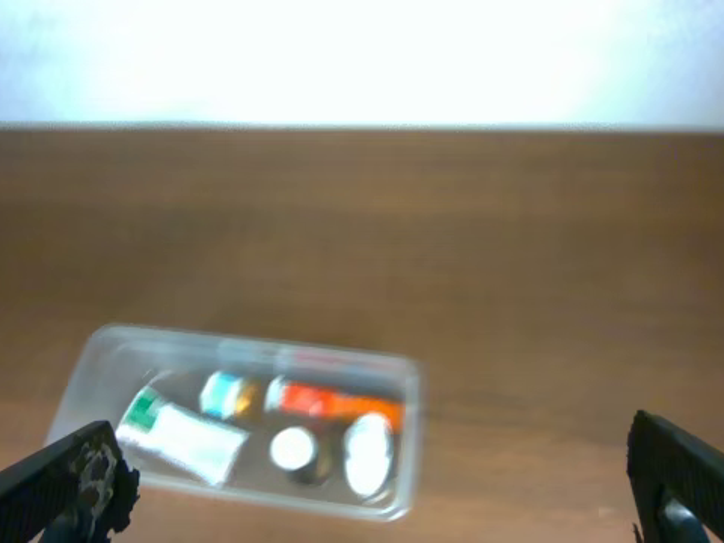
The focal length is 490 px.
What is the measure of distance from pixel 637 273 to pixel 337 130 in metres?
0.436

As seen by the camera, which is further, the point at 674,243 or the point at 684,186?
the point at 684,186

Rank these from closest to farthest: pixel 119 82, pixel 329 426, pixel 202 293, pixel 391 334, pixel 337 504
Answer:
1. pixel 337 504
2. pixel 329 426
3. pixel 391 334
4. pixel 202 293
5. pixel 119 82

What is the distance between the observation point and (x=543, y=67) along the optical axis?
61.8cm

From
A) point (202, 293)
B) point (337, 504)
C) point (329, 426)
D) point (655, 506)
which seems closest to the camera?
point (655, 506)

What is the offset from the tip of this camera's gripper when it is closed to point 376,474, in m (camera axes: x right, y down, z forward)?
(0.013, 0.129, 0.299)

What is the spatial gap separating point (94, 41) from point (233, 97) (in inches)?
7.43

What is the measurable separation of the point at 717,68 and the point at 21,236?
0.925m

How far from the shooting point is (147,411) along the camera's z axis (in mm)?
489

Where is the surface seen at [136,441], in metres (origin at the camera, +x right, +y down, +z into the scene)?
(-0.223, 0.168, 0.478)

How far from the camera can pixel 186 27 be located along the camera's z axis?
0.609 m

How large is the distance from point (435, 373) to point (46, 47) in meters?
0.665

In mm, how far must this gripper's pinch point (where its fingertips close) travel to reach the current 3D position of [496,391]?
452

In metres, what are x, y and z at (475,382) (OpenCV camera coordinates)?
(0.120, 0.117, 0.520)

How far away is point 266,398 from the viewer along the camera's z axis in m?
0.522

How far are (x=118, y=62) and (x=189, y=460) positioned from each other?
0.535 m

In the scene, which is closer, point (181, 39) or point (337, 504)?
point (337, 504)

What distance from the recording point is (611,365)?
0.519 meters

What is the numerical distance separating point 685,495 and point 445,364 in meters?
0.465

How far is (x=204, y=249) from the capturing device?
626 millimetres

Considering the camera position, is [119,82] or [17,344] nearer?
[17,344]

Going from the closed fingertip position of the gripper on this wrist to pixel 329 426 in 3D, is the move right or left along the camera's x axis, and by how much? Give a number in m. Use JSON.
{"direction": "left", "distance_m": 0.032}

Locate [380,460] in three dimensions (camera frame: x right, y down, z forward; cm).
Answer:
(1.5, 15.2, 39.3)

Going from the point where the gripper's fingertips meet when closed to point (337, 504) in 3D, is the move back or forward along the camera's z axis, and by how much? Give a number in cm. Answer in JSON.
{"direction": "forward", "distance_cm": 37.5}

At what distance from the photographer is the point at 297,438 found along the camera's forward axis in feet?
1.300

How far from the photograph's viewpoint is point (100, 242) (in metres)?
0.643

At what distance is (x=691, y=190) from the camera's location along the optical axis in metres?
0.620
